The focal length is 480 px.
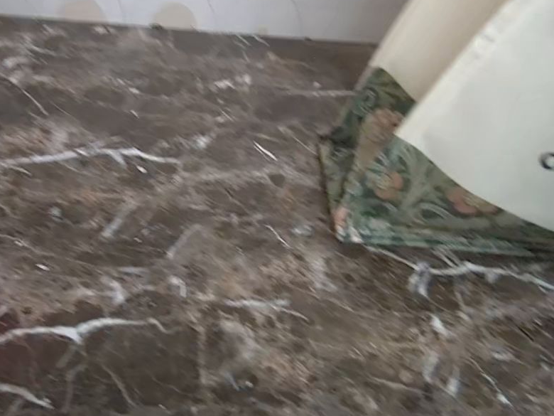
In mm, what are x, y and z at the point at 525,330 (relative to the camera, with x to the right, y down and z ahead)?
(182, 87, 392)

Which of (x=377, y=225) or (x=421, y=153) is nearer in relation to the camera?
(x=421, y=153)

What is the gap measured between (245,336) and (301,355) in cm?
4.0

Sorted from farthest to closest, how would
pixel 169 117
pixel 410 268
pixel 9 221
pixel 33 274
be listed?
1. pixel 169 117
2. pixel 410 268
3. pixel 9 221
4. pixel 33 274

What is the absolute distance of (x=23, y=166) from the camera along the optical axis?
0.37 m

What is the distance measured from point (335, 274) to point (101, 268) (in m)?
0.18

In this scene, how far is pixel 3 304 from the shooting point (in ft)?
0.96

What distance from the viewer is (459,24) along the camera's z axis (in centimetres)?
35.3

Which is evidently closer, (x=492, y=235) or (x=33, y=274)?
(x=33, y=274)

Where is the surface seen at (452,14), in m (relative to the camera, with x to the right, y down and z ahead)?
(0.114, -0.121, 0.356)

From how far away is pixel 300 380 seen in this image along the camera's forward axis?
318 mm

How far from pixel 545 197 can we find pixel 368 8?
381 millimetres

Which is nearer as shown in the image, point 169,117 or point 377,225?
point 377,225

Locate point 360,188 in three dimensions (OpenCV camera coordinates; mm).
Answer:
(61, -13, 393)

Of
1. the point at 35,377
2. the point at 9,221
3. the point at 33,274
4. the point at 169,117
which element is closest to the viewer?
the point at 35,377

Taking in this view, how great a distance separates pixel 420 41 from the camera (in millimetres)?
379

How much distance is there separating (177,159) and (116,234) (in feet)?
0.31

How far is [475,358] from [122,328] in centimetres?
25.0

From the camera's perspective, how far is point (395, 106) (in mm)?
411

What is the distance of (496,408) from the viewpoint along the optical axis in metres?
0.34

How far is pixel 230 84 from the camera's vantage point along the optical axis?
19.97 inches

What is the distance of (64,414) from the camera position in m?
0.26

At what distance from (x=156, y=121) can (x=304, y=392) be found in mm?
266
